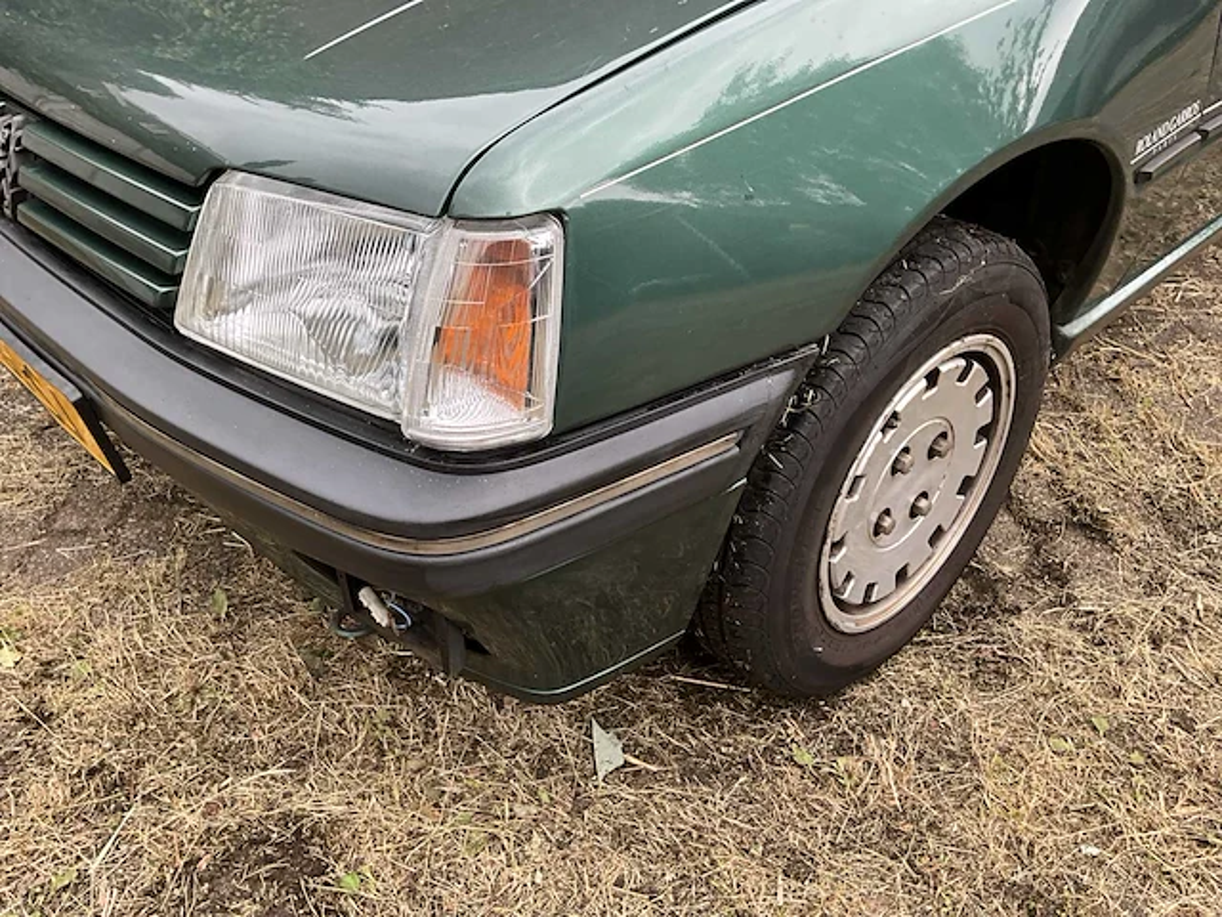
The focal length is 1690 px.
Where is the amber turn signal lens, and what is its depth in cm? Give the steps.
Pixel: (487, 337)
Edge pixels: (461, 449), (516, 220)
Size in pixels = sqrt((516 - 461)^2 + (449 - 220)^2) = 236 px
Actual size ≈ 20.1 cm
Distance = focal length * actual size / size in pixels = 1690 * 20.1 / 236 = 143.9 cm
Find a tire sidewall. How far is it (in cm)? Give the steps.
Pixel: (842, 442)
Edge pixels: (793, 686), (1011, 266)
Size in pixels = sqrt((1011 - 793)^2 + (686 - 266)^2) = 473 px
Actual size ≈ 50.8 cm
Distance = focal length * actual size / size in pixels = 1690 * 50.8 / 473 = 181.5 cm
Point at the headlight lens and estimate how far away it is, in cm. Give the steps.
Pixel: (384, 308)
Edge pixels: (193, 251), (556, 362)
Size in pixels = sqrt((556 - 193)^2 + (362 - 251)^2) = 380 px
Actual size ≈ 32.8 cm
Distance = focal length * actual size / size in pixels = 1690 * 32.8 / 380 = 145.9 cm
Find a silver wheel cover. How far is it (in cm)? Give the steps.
Pixel: (915, 484)
Edge pixels: (839, 629), (995, 339)
Size in pixels = sqrt((995 - 839)^2 + (629 - 339)^2) = 329 px
Actual size ≈ 37.4 cm
Distance = focal length * actual size / size in pixels = 1690 * 37.4 / 329 = 192.1 cm
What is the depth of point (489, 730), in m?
1.967
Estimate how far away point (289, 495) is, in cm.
150.6
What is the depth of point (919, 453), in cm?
188.8
